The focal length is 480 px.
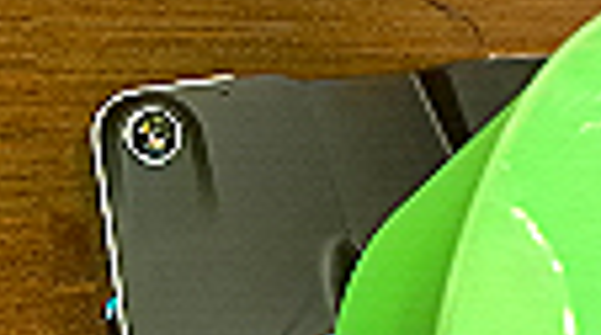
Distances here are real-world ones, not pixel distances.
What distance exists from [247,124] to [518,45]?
31.25 inches

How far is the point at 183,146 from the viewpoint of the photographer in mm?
465

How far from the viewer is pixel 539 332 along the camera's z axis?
0.588ft

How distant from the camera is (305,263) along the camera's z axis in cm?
46.2

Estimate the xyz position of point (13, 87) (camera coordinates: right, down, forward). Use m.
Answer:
(-0.425, -0.118, 0.696)

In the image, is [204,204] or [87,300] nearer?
[204,204]

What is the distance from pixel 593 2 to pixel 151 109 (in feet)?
3.660

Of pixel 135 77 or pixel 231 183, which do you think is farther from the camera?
pixel 135 77

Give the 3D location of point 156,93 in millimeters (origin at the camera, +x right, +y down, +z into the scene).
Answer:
(-143, -74, 476)

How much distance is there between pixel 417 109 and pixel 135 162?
35.0 centimetres

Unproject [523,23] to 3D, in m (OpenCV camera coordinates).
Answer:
(0.475, -0.306, 1.081)

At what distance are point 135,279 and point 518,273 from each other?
1.088 feet

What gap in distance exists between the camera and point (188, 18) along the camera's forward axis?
2.695 ft

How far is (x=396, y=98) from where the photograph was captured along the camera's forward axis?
2.002ft

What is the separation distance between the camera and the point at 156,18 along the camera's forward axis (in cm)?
80.1

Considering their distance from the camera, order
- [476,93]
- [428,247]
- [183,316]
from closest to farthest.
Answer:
[428,247], [183,316], [476,93]

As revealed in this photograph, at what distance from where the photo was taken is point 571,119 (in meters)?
0.171

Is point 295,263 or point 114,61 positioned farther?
point 114,61

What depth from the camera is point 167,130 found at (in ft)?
1.519

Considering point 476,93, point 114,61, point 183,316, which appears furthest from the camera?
point 114,61

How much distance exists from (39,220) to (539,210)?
2.183 feet

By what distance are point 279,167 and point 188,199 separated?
0.097 metres

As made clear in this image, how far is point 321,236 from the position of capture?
0.478m
